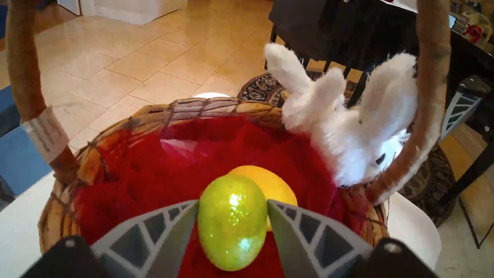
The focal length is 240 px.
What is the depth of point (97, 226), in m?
0.142
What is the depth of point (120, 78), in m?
1.842
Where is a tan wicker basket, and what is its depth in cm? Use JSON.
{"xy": [60, 220], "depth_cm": 12.7}
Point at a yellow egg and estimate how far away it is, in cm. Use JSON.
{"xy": [276, 183], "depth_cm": 15.3}
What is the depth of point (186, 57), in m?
2.248
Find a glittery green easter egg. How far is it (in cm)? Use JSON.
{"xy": [232, 220], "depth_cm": 11.0}
